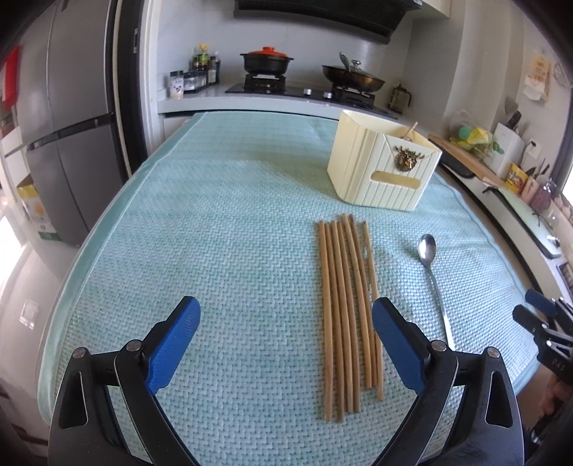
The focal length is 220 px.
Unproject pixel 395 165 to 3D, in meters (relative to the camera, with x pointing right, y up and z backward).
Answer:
(0.162, 0.105, -0.284)

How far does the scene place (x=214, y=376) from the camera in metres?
0.144

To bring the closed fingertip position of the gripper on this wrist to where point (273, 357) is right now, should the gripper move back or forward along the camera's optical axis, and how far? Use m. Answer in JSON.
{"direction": "forward", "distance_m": 0.032}

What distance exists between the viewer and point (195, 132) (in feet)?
1.661

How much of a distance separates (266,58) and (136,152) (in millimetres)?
658

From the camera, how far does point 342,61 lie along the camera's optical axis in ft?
2.007

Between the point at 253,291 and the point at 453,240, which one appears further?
the point at 453,240

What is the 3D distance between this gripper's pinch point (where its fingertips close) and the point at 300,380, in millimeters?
83

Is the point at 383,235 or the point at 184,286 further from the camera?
the point at 383,235

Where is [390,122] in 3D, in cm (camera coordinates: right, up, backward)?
(20.4, 22.0, -34.9)

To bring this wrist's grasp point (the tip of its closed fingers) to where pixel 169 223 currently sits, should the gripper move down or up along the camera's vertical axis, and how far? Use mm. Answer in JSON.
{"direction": "up", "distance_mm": 53}

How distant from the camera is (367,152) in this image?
0.273 meters

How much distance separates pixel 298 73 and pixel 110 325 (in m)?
1.378

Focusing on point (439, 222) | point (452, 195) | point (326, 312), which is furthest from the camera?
point (452, 195)

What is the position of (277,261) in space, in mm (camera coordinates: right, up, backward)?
(-8, -26, -240)

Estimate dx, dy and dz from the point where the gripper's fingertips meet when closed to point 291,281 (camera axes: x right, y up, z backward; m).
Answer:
(0.007, -0.011, -0.093)

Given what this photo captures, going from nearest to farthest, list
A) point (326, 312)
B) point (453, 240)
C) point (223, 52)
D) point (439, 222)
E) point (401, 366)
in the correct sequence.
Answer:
point (401, 366) → point (326, 312) → point (453, 240) → point (439, 222) → point (223, 52)

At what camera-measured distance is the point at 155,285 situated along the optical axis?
194 mm

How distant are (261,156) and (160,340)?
0.410 metres

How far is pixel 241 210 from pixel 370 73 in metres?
1.337

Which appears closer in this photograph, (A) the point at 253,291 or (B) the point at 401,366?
(B) the point at 401,366

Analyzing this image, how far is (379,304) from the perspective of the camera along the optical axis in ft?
0.342

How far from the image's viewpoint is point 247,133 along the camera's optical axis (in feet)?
1.711

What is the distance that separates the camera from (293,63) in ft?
3.221

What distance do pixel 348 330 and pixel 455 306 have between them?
6.52 inches

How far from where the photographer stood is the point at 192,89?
701mm
